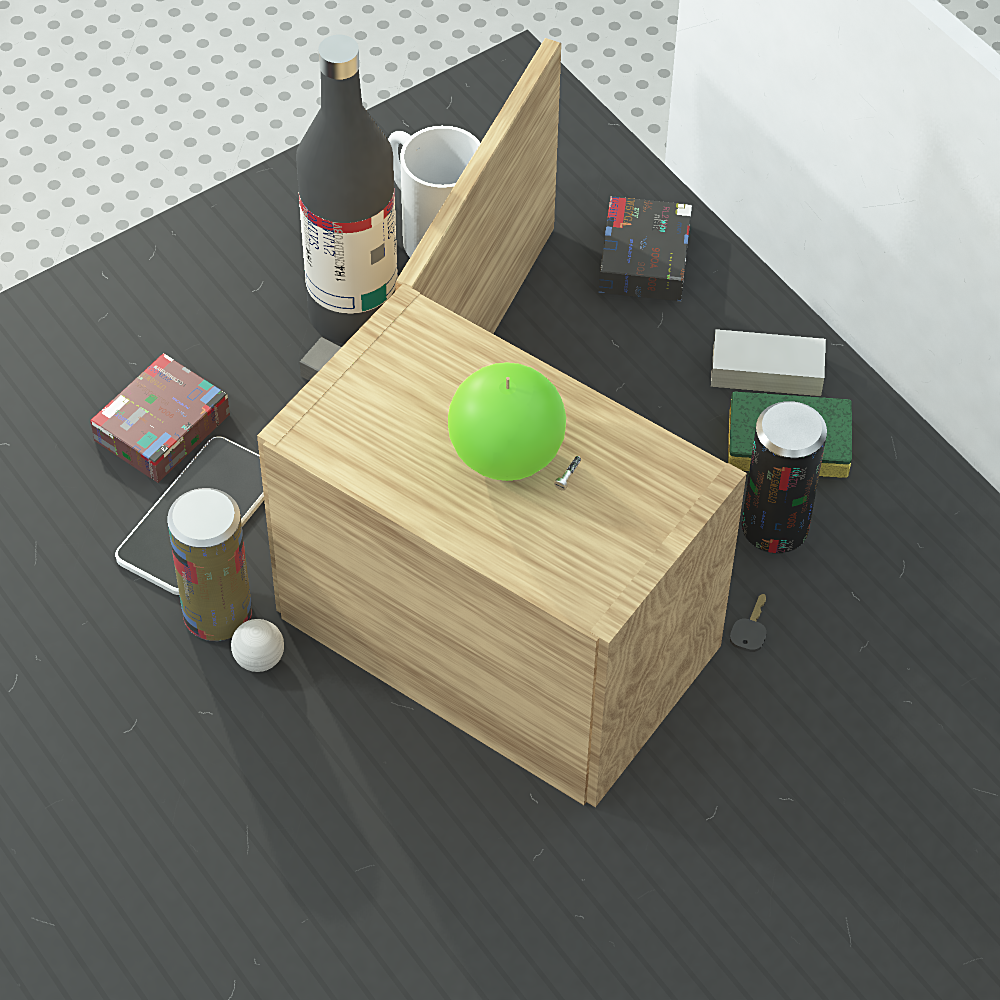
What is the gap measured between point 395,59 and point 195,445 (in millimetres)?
1656

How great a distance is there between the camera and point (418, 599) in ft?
5.949

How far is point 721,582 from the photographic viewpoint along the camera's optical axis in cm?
187.1

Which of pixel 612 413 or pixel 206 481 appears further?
pixel 206 481

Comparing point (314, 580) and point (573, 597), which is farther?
point (314, 580)

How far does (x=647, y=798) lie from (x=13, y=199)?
1.853 meters

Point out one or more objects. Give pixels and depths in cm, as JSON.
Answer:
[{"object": "key", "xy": [750, 630], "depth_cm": 196.7}, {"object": "can", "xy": [210, 563], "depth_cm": 187.2}]

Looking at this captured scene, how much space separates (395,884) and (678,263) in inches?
24.00

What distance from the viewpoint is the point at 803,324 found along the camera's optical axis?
2.151 meters

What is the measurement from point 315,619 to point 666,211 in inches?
19.82

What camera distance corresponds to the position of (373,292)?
208.8cm

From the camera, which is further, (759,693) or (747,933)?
(759,693)

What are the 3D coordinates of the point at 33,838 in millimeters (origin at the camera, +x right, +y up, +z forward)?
(-338, -246, 1860)

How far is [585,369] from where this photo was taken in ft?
6.956

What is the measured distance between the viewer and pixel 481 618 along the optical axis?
1776 mm

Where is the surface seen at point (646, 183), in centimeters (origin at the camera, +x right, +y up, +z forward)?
(12.8, 27.7, 224.2)

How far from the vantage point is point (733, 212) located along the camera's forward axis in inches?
102.41

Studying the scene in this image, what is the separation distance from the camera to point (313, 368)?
2092 mm
